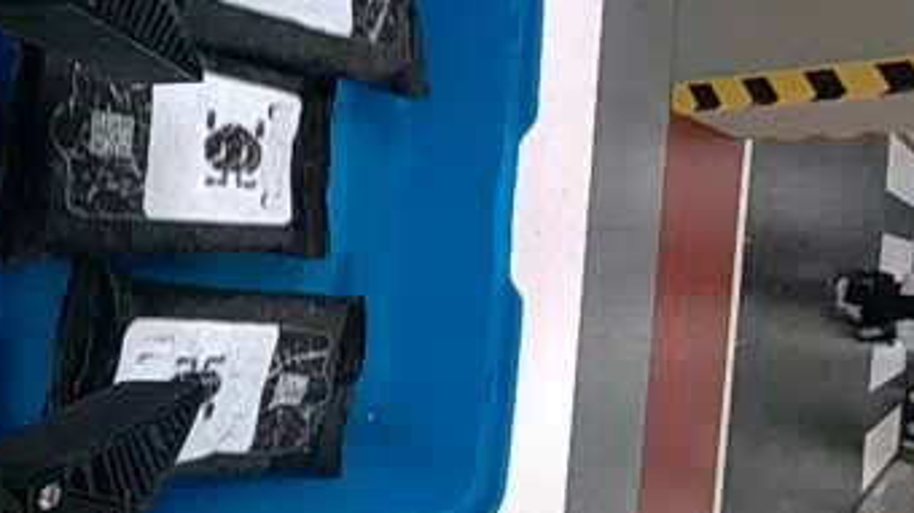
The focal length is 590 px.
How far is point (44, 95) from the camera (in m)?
0.207
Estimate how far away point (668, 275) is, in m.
2.333
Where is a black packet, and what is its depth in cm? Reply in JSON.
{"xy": [272, 345], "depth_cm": 25.4}
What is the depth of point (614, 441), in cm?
208.1
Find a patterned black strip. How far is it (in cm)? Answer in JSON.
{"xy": [826, 81], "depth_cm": 186.6}
